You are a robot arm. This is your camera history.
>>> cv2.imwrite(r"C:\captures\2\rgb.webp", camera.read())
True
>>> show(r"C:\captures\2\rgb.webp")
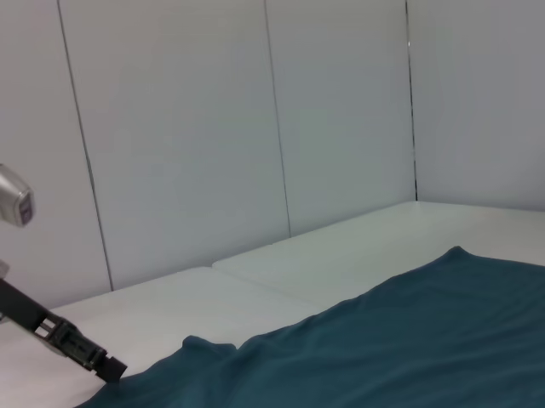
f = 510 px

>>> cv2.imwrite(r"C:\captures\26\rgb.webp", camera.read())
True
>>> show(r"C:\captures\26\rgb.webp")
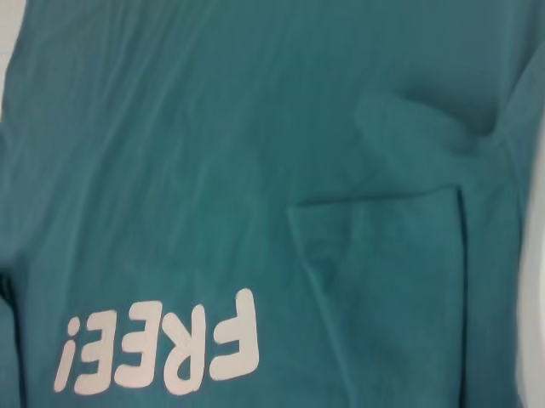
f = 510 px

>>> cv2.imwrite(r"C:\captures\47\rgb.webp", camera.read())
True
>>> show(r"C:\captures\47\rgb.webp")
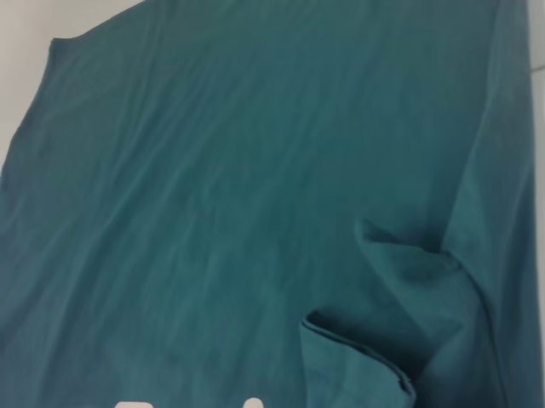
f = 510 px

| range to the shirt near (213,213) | 35.4 cm |
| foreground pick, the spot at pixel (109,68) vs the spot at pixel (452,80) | The spot at pixel (452,80) |
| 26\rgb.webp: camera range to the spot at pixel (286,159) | 31.6 cm |
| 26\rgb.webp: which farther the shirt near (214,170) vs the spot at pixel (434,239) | The shirt near (214,170) |
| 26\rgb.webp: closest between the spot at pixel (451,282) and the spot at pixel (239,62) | The spot at pixel (451,282) |
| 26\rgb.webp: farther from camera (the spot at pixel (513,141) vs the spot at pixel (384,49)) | The spot at pixel (384,49) |
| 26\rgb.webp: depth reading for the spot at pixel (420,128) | 27.1 cm |
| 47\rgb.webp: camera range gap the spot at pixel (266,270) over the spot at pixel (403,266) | 4.4 cm |
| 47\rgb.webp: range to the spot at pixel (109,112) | 51.0 cm |
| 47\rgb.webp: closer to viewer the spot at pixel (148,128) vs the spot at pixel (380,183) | The spot at pixel (380,183) |
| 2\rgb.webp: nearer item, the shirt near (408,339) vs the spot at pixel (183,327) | The shirt near (408,339) |
